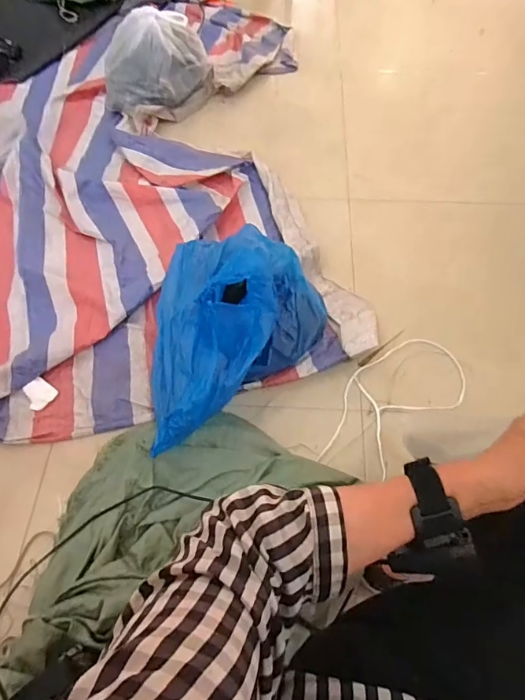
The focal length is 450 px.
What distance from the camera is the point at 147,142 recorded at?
1228 mm

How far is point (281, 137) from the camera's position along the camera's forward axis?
136.3 centimetres

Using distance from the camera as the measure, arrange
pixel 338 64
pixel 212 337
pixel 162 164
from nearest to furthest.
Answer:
pixel 212 337, pixel 162 164, pixel 338 64

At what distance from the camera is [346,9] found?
1713 mm

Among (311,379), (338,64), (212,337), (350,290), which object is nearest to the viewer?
(212,337)

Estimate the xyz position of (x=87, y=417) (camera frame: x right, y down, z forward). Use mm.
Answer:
(-344, 134, 879)

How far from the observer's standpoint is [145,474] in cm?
80.3

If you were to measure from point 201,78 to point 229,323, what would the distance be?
996mm

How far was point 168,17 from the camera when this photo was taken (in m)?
1.242

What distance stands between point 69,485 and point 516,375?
92.0cm

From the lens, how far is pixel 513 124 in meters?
1.299

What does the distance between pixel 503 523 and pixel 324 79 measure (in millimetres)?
1513

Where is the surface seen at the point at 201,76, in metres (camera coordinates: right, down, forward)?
(-0.186, -0.837, 1.399)

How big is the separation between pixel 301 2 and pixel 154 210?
124.1 centimetres

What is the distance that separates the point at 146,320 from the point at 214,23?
52.11 inches

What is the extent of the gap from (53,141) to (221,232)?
0.606 metres

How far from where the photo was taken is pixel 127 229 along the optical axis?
1119mm

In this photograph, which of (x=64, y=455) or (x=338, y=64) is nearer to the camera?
(x=64, y=455)

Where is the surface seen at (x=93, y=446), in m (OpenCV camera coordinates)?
(-0.320, 0.184, 0.846)

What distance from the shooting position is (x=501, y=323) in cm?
96.8

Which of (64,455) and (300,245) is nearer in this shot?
(64,455)

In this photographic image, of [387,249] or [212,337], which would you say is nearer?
[212,337]

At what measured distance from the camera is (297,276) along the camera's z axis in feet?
3.152
